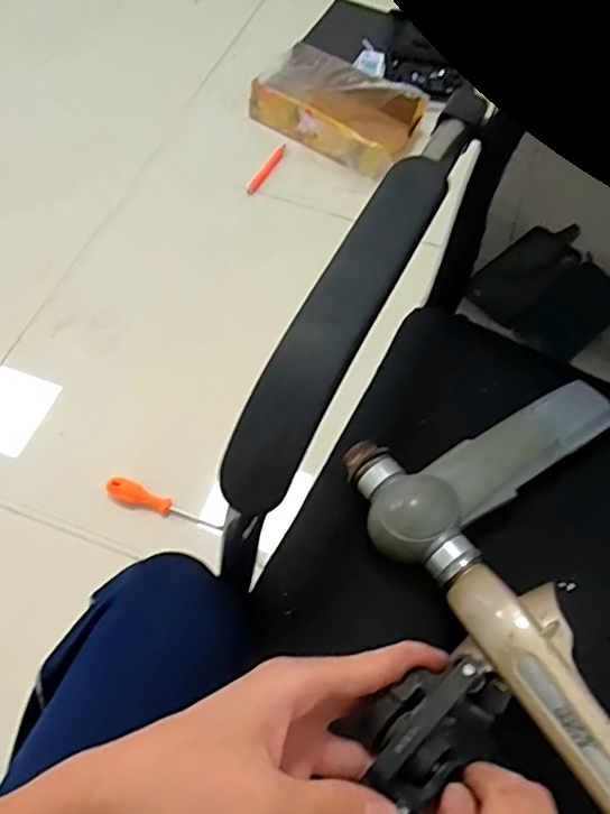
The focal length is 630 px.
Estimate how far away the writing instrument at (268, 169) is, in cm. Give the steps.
Endpoints: (285, 144), (246, 193)
True span: about 14.0 cm
Span in the image = sqrt((285 - 246)^2 + (193 - 144)^2) = 63 px
Depth = focal length * true span / span in the image = 630 * 14.0 / 63 = 140.0 cm
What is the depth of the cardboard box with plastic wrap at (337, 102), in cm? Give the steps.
Endpoints: (253, 80), (409, 147)
True span: about 39.8 cm
Span in the image = sqrt((409 - 253)^2 + (147 - 80)^2) = 170 px
Depth = focal length * true span / span in the image = 630 * 39.8 / 170 = 147.5 cm
